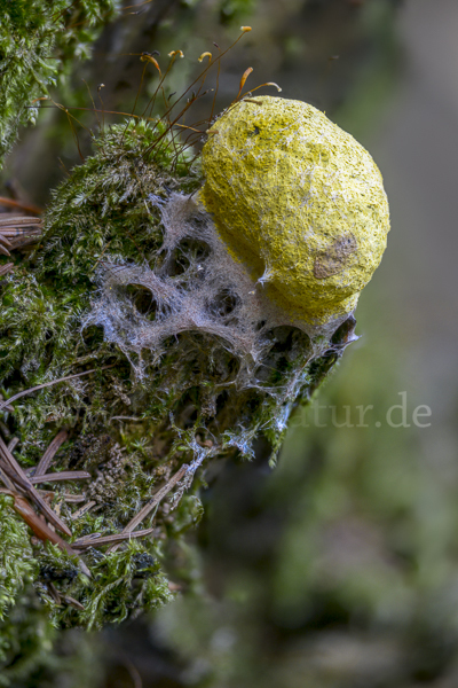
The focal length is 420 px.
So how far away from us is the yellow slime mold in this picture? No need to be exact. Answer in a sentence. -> Its depth is about 6 centimeters.
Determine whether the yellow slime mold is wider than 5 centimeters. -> no
